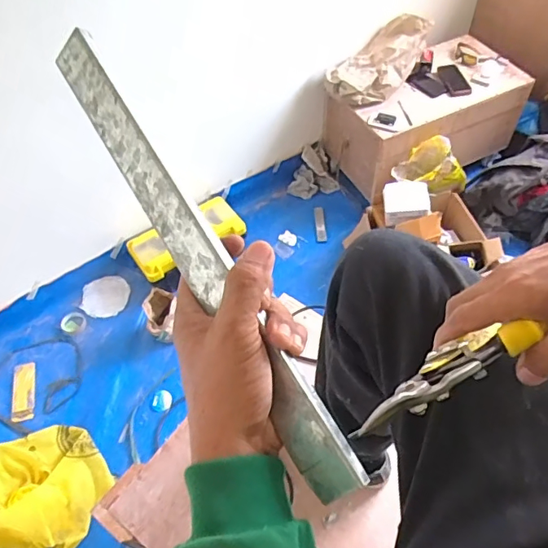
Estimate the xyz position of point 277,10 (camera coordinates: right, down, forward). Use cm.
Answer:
(1.2, -99.3, 189.8)

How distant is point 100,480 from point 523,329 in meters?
1.417

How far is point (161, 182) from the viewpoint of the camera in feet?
1.193

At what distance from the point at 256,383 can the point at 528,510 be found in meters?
0.286

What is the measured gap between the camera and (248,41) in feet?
6.300

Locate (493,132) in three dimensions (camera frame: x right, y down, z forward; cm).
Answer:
(86.0, -55.6, 197.4)

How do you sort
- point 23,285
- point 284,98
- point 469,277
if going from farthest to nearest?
point 284,98, point 23,285, point 469,277

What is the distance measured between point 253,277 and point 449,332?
7.57 inches

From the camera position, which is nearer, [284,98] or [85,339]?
[85,339]

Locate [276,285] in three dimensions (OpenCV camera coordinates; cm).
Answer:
(0.9, 4.1, 182.6)

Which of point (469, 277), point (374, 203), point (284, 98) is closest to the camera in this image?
point (469, 277)

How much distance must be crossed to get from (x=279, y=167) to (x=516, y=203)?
923 mm

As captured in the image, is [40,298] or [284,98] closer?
[40,298]

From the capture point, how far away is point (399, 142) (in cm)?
174.2

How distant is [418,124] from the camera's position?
68.44 inches

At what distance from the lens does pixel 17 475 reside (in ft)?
4.705

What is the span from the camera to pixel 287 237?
1.976 meters

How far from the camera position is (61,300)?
178.8 centimetres

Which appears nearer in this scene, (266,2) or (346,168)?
(266,2)

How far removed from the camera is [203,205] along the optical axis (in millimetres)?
1826

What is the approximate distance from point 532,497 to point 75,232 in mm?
1598

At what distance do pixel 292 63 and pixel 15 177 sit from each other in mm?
1139

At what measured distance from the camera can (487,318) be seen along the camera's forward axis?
39.0 centimetres
